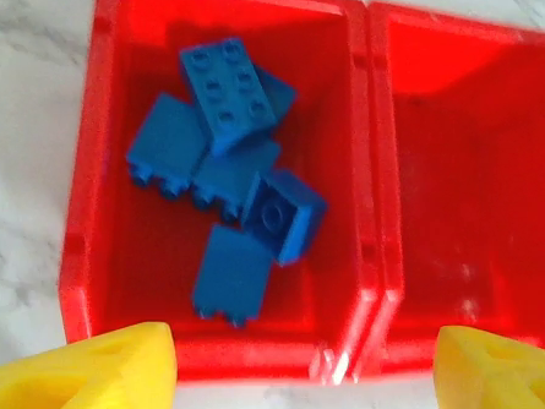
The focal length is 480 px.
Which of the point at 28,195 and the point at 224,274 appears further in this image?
the point at 28,195

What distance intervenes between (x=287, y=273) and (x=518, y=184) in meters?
0.144

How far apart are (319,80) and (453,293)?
150 millimetres

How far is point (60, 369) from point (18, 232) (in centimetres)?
19.6

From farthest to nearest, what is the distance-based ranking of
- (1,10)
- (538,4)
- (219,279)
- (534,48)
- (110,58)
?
(538,4), (1,10), (534,48), (219,279), (110,58)

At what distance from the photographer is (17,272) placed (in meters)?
0.241

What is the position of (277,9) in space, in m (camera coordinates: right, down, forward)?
(0.002, -0.091, 0.222)

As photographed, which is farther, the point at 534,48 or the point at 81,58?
the point at 81,58

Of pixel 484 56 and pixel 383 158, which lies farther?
pixel 484 56

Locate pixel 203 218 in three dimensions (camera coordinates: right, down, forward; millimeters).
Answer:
(-37, 8, 262)

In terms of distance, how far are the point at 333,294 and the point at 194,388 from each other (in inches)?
3.52

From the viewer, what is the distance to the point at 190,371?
215 mm

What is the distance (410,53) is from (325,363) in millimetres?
166

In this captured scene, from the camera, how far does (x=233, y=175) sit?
238 millimetres

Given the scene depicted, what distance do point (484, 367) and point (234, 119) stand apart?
171mm

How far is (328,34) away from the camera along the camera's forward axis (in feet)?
0.760

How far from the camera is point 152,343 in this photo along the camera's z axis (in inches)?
3.34

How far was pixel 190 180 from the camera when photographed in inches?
9.31

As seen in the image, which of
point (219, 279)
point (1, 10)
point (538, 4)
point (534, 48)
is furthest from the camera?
point (538, 4)

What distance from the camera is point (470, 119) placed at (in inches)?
12.28

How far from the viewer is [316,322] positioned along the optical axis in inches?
9.35

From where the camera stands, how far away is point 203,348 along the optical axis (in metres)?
0.208

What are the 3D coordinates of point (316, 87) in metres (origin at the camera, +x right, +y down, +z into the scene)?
(0.023, -0.062, 0.251)
